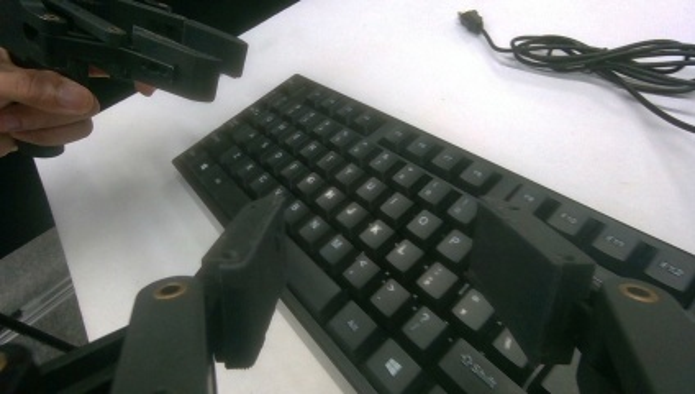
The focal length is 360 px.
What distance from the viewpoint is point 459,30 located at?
13.11 inches

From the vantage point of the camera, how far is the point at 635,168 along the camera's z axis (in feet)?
0.626

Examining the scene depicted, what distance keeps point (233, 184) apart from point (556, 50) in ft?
0.845

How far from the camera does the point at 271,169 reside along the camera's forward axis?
233 millimetres

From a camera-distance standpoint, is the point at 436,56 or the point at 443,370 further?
the point at 436,56

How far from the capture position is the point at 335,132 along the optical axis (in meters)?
0.239

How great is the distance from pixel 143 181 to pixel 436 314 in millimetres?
255

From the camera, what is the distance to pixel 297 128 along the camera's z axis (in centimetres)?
25.8

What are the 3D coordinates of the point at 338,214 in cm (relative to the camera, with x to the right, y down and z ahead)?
(-0.5, 0.9, 19.5)

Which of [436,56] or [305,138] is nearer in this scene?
[305,138]

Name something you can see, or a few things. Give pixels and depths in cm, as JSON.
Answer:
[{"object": "keyboard", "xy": [361, 187], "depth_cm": 19.9}]

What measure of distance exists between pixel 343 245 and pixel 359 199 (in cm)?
3.1

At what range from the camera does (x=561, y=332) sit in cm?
6.9

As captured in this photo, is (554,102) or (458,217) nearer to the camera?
(458,217)

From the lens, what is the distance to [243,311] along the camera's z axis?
67 mm

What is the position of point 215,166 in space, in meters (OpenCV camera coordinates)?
(-0.092, -0.021, 0.249)

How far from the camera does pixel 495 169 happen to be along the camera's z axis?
186 millimetres
